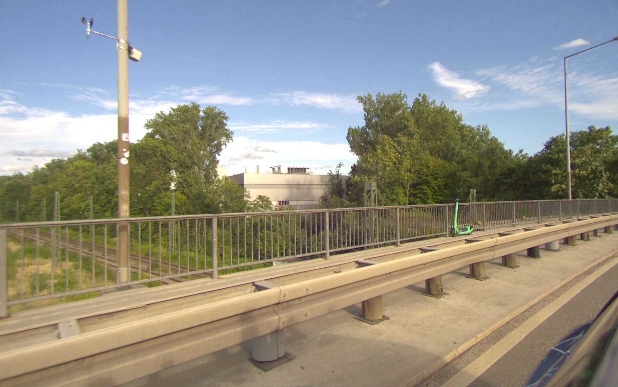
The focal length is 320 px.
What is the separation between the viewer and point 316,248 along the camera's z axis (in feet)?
128

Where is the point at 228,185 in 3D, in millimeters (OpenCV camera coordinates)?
(-13308, -633, 55434)

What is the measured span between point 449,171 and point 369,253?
83.2ft

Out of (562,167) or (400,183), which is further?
(400,183)

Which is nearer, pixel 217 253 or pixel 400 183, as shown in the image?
pixel 400 183

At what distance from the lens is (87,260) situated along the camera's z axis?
52.1m

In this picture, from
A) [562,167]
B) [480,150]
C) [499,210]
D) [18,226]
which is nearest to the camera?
[18,226]

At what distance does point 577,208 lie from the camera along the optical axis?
53.8 feet

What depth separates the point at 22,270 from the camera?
40.9 metres

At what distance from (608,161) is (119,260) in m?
70.5

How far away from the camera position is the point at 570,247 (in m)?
7.73

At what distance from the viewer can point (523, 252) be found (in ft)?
23.7

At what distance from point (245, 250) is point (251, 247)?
9.32 ft

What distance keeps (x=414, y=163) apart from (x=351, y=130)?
30.3 meters

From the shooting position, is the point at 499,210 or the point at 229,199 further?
the point at 229,199

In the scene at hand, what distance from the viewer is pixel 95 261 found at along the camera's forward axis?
51.6 m

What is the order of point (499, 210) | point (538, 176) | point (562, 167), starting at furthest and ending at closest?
point (538, 176)
point (562, 167)
point (499, 210)

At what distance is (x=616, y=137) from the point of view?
35531 mm

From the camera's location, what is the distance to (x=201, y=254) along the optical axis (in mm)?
56420

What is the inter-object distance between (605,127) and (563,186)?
388 inches

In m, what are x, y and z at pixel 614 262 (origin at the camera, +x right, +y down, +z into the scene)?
(6.45, 1.45, 6.66)

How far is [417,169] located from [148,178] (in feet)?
208

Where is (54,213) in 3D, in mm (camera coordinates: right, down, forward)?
(-35356, 3133, 45204)
